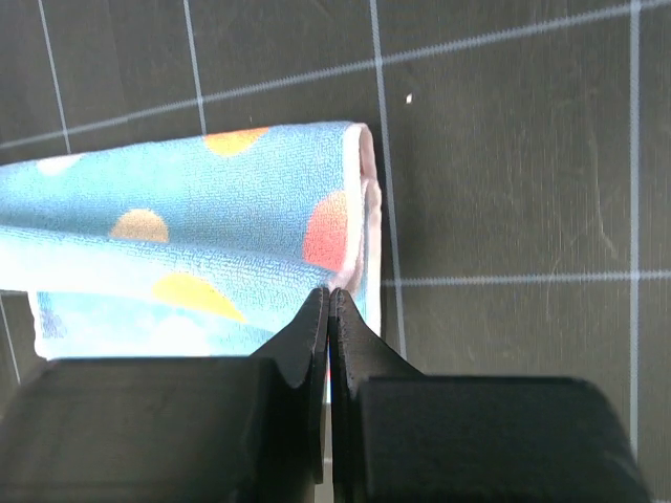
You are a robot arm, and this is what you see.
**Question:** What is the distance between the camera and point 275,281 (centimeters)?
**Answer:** 15.6 cm

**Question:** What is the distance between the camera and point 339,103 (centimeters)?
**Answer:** 20.6 cm

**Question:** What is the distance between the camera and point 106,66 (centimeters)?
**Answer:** 24.9 cm

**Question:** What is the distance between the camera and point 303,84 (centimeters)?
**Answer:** 21.0 cm

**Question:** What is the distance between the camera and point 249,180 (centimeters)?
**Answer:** 20.9 cm

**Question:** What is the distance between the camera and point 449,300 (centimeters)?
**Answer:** 20.4 cm

